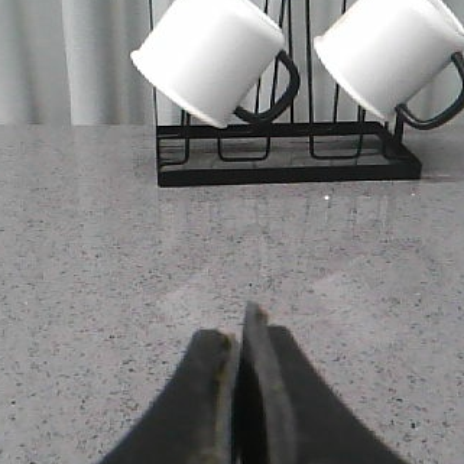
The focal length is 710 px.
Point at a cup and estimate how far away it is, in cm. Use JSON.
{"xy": [211, 44], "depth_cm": 51.5}
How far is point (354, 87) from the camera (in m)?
0.553
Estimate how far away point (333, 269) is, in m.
0.460
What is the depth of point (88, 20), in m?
0.709
